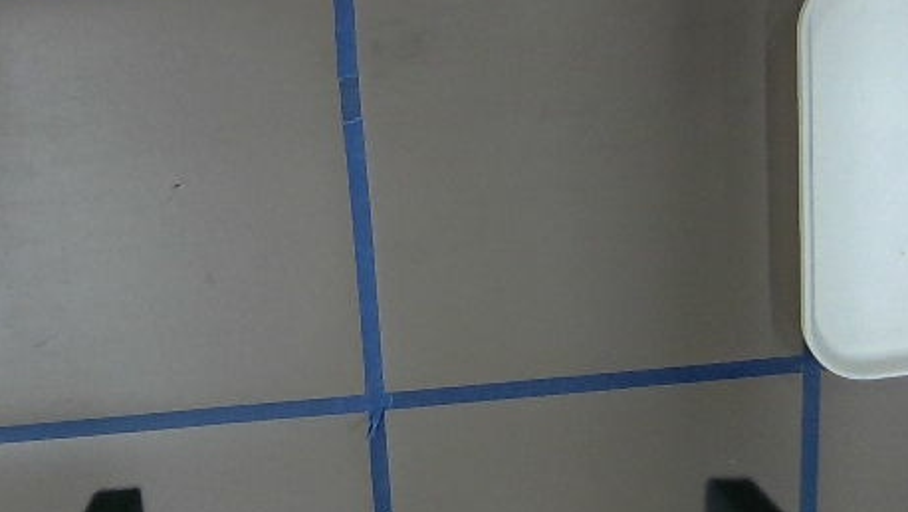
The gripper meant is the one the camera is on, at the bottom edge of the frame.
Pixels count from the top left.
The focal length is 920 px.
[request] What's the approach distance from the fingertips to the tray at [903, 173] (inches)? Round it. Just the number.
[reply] 13
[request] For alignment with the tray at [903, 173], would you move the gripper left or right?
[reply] right
